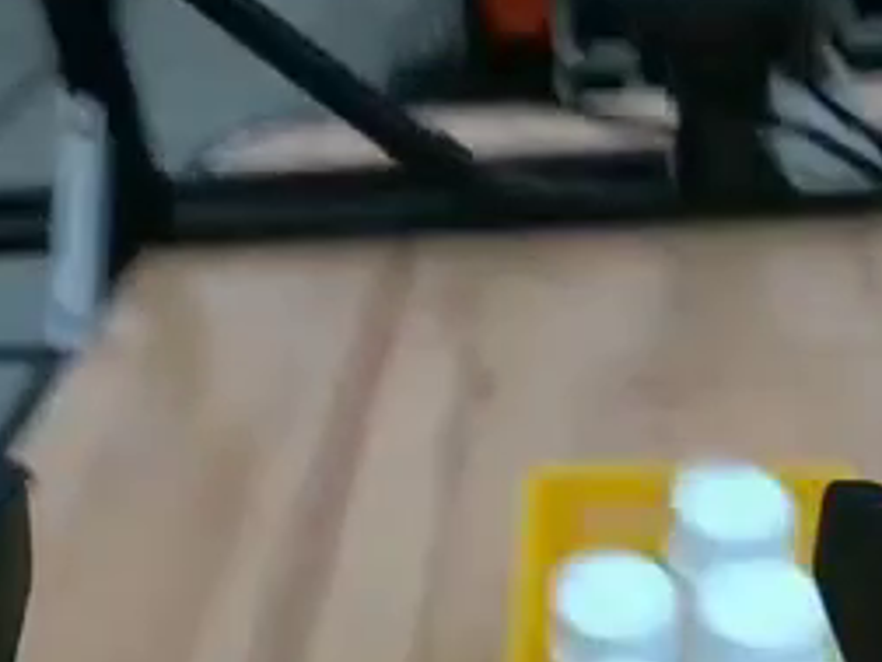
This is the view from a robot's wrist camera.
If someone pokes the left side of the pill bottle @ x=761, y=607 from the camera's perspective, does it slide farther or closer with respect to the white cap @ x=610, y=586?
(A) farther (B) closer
(A)

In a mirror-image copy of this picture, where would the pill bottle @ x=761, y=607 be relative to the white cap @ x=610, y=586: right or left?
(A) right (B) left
(B)

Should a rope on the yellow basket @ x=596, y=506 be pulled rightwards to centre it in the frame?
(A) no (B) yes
(A)

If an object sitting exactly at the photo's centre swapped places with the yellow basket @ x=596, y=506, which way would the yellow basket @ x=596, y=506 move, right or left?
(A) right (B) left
(B)

